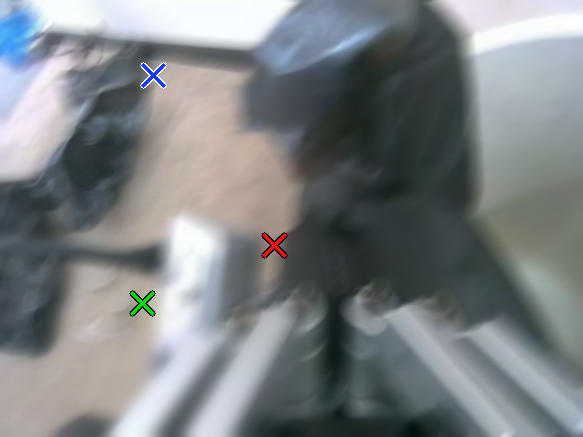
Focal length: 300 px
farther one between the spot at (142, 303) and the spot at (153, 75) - The spot at (153, 75).
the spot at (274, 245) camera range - 557 mm.
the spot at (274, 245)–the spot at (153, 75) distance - 652 mm.
